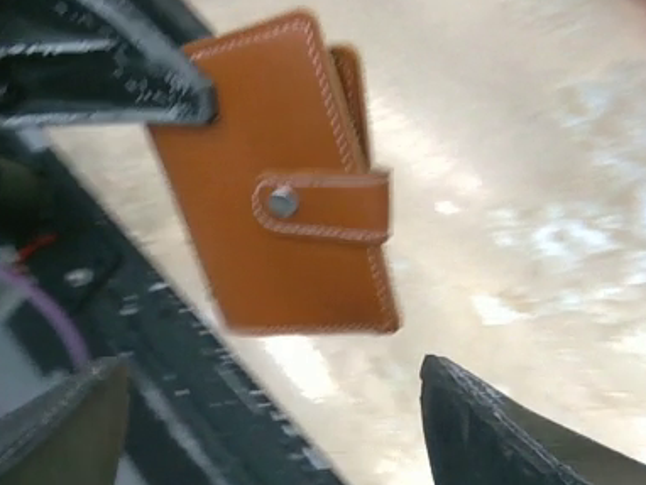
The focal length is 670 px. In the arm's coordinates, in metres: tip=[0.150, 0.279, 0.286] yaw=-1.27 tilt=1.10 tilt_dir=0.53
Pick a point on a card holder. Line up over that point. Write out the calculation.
Card holder: pixel (283, 196)
Going straight down, the gripper lands at: (464, 396)
Gap right in the picture ≈ -0.017 m
Gap up in the picture ≈ 0.057 m
Picture right, in the arm's axes = (cos(yaw), sin(yaw)) = (cos(-1.27), sin(-1.27)) = (0.296, -0.955)
Picture up, in the arm's axes = (-sin(yaw), cos(yaw)) = (0.955, 0.296)
Move = gap right × picture right + gap up × picture up = -0.017 × (0.296, -0.955) + 0.057 × (0.955, 0.296) = (0.049, 0.033) m
New position = tip + move = (0.150, 0.279) + (0.049, 0.033) = (0.199, 0.312) m
Length of the move = √(0.049² + 0.033²) = 0.059 m
Lined up to begin with (within 0.02 m)? 0.059 ≥ 0.02, so no
